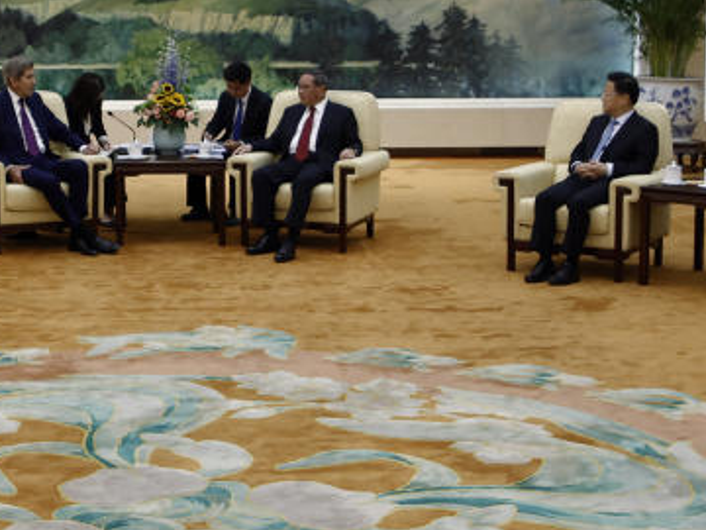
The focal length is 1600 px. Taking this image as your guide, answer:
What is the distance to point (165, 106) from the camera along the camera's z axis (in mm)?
10618

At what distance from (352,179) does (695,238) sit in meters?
2.16

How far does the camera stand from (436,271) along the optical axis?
9.69 metres

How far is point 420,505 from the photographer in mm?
5196

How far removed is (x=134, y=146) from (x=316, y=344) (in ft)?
12.5

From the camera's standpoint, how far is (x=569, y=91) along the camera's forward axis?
16118 millimetres

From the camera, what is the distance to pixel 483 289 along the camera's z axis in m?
9.17

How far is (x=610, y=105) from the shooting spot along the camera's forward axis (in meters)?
9.77

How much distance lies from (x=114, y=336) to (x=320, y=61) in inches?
332

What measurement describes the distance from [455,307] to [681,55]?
7.19m

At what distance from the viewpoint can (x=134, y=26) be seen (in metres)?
15.6

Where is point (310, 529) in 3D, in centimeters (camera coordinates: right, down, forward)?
(-13, 80, 492)

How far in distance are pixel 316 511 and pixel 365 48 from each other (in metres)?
11.1

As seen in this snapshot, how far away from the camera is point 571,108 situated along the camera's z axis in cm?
1031

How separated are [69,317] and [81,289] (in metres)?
0.80

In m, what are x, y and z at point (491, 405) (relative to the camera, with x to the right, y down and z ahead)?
(0.54, 0.55, 6.50)

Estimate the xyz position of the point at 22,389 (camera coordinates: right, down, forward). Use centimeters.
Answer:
(-138, 52, 660)

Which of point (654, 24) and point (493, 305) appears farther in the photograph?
point (654, 24)

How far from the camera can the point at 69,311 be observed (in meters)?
8.37
